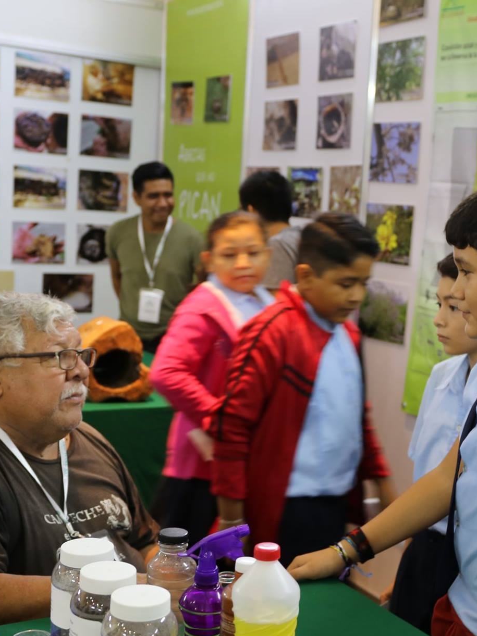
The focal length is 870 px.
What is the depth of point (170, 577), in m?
1.333
